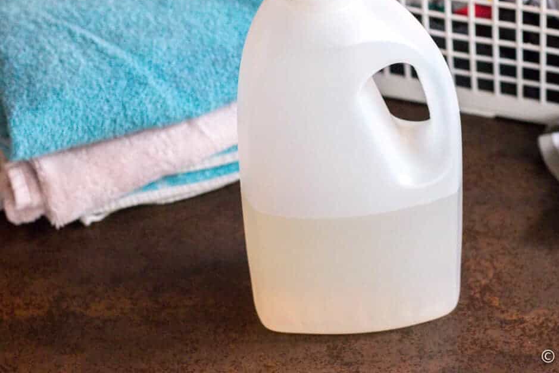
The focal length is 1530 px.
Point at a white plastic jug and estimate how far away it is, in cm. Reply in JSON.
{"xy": [343, 150], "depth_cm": 96.8}
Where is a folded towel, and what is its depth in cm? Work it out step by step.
Position in the image: (171, 190)
Edges: (79, 218), (238, 170)
Size in pixels = √((238 − 79)² + (218 − 170)²) = 166 px
Real size ≈ 12.9 cm
Distance = focal length × real size / size in pixels = 1530 × 12.9 / 166 = 118.9 cm
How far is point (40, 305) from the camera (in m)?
1.114
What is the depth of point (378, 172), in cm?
98.1
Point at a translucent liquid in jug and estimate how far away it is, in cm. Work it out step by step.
Position in the image: (354, 268)
Edges: (251, 276), (459, 259)
Size in pixels = √((459 − 251)² + (276 − 259)²) = 209 px
Real size ≈ 14.1 cm
Distance = focal length × real size / size in pixels = 1530 × 14.1 / 209 = 103.2 cm
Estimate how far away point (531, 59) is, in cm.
125.2
